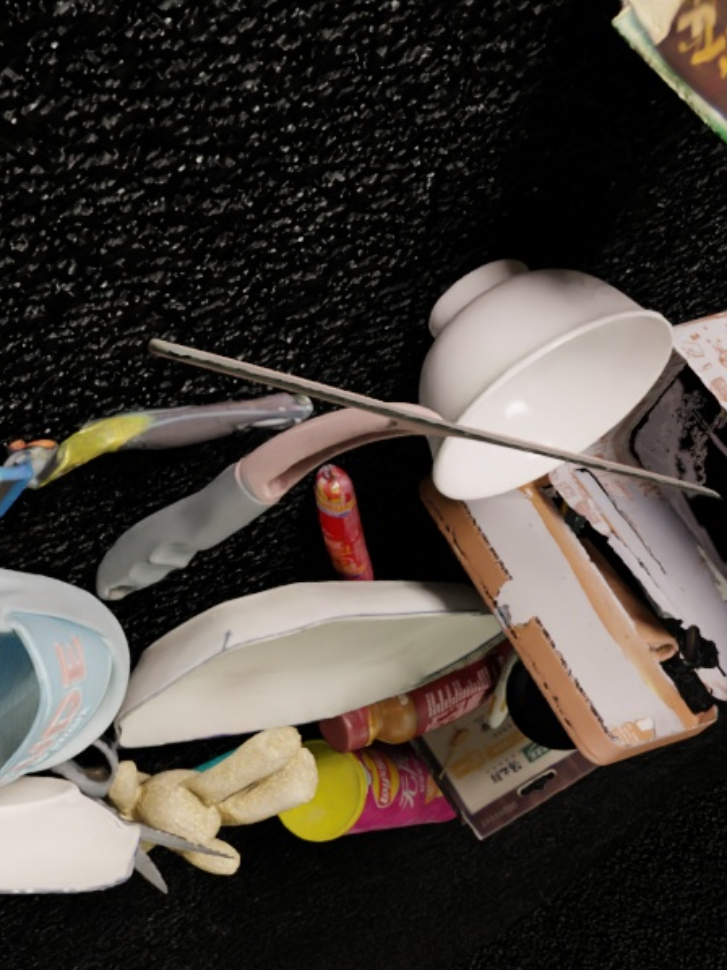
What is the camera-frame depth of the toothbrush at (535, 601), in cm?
95.4
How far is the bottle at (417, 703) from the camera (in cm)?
99.5
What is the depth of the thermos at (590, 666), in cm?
101.8
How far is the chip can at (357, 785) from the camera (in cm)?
112.4
